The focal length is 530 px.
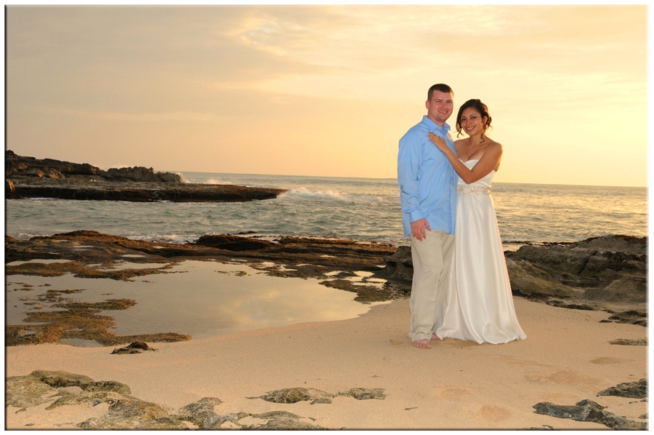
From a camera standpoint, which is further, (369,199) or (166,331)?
(369,199)

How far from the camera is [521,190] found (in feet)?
234

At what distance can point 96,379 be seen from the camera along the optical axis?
10.8 feet

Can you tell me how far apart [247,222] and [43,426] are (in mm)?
18080

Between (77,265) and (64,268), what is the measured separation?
34 cm

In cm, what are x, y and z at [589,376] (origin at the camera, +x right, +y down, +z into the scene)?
(163, 99, 327)

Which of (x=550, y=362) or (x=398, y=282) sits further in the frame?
(x=398, y=282)

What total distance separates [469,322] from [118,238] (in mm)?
9880

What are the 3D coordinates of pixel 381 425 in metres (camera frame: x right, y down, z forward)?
(0.28, 1.05, 2.66)

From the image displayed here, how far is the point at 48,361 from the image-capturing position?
3631 mm

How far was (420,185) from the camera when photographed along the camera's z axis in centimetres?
421

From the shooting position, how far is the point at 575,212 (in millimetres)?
31000

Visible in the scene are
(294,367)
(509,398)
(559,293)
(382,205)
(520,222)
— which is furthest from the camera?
(382,205)

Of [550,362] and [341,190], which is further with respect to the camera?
[341,190]

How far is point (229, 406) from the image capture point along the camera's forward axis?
9.26 feet

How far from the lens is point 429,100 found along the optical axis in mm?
4246

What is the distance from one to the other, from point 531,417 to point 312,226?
54.1ft

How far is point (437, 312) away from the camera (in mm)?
4551

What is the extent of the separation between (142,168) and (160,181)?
297 centimetres

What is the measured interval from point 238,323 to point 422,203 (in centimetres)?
228

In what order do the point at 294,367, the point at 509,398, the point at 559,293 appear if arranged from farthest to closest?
the point at 559,293, the point at 294,367, the point at 509,398

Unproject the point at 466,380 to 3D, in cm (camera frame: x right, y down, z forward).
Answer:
(87, 101, 328)

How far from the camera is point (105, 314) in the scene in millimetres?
5449
